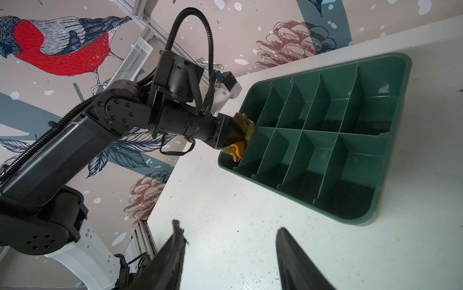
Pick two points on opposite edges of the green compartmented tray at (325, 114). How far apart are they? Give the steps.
True span ≈ 30.2 cm
Edges: (242, 105), (393, 143)
Apparent span = √((393 - 242)² + (143 - 105)²) = 156 px
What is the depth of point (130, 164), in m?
0.722
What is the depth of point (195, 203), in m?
0.536
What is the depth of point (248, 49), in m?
0.578
